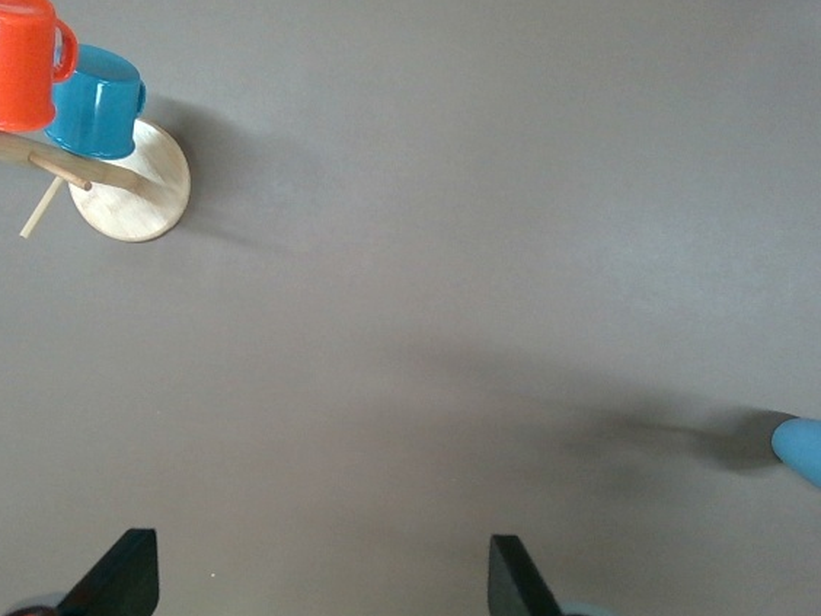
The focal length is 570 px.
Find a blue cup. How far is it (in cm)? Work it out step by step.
Pixel: (101, 102)
Edges: (85, 154), (109, 51)
Size in the image = sqrt((109 - 85)**2 + (154 - 51)**2) = 106 px
True size ~ 9.0 cm
Depth = focal length * true size / size in the image = 570 * 9.0 / 106 = 48.4 cm
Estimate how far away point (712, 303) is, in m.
0.64
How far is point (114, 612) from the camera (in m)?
0.13
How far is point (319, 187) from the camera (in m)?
0.62
